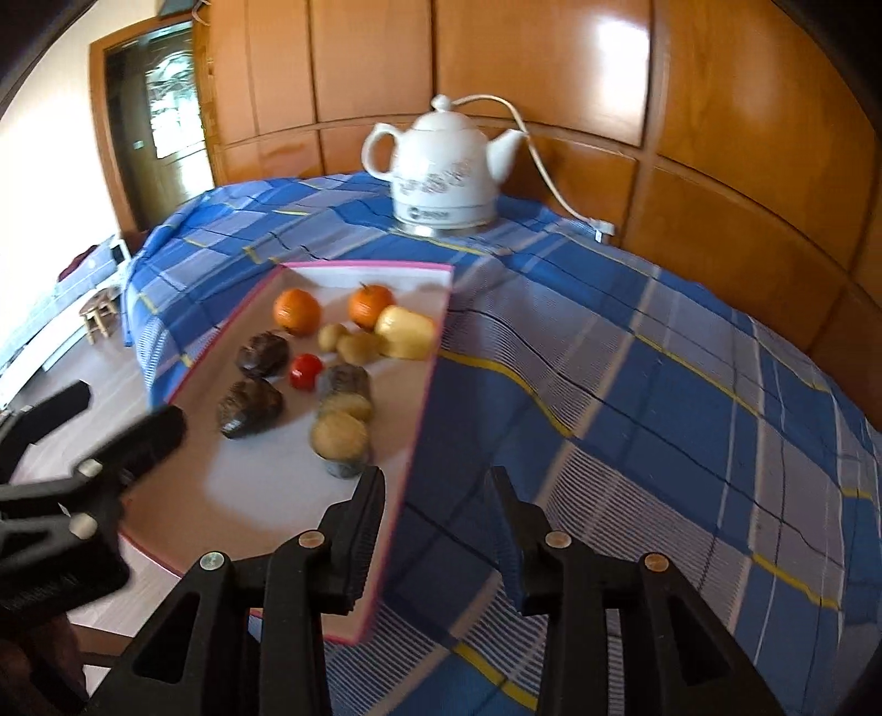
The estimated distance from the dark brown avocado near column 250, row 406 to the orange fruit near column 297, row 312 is 9.7 cm.
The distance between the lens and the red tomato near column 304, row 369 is 22.8 cm.
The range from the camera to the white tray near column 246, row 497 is 18.0 cm.
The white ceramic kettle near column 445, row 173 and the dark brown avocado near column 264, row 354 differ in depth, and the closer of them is the dark brown avocado.
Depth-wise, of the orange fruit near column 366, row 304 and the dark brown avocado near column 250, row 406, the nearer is the dark brown avocado.
